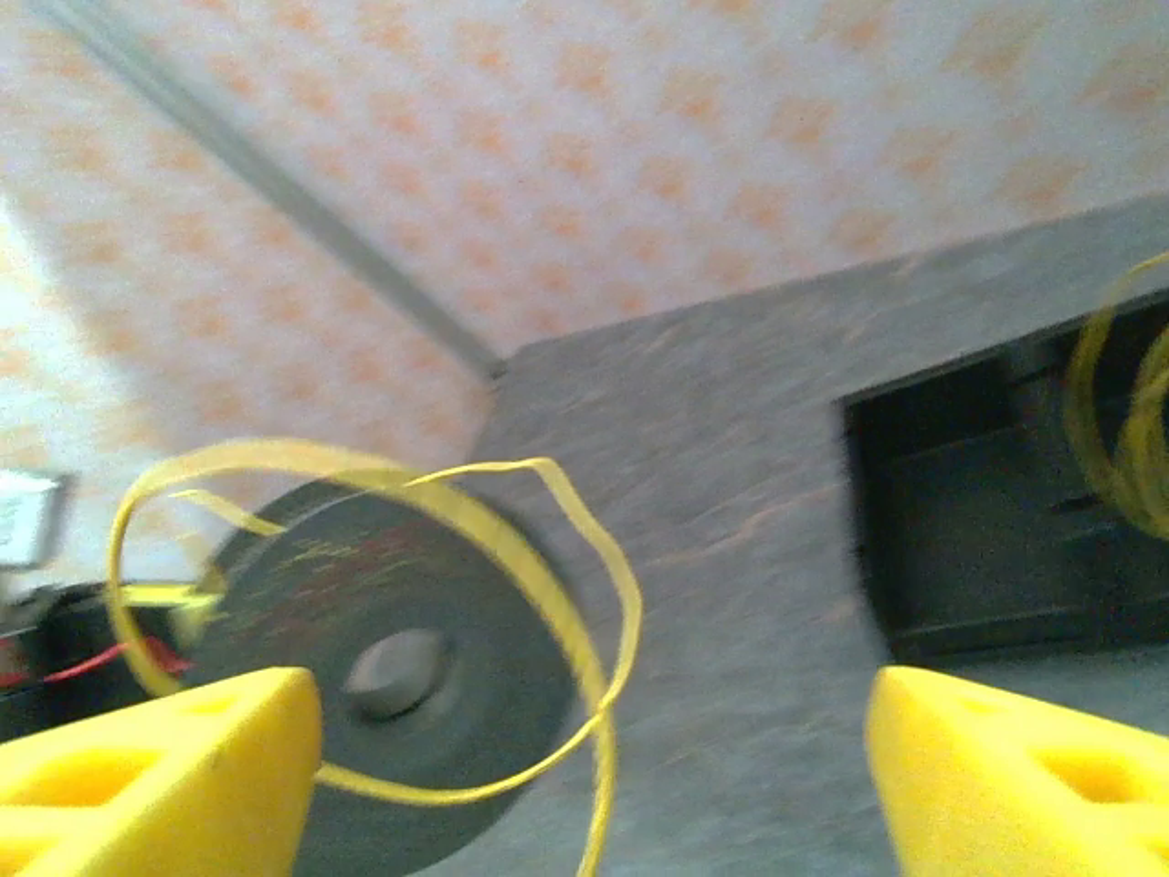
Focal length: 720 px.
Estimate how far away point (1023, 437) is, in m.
0.481
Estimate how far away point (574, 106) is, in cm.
64.1
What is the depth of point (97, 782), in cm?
7.3
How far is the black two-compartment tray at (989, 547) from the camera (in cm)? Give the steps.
Physical span: about 17.9 cm
Edges: (948, 364), (1044, 650)
Apparent span = sqrt((1044 - 948)^2 + (650 - 364)^2) = 302 px
Depth = focal length * physical span / apparent span = 720 * 17.9 / 302 = 42.7 cm
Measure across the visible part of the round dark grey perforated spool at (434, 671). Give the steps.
Physical span: about 20.1 cm
Edges: (222, 547), (554, 741)
Apparent span = sqrt((554 - 222)^2 + (741 - 547)^2) = 385 px
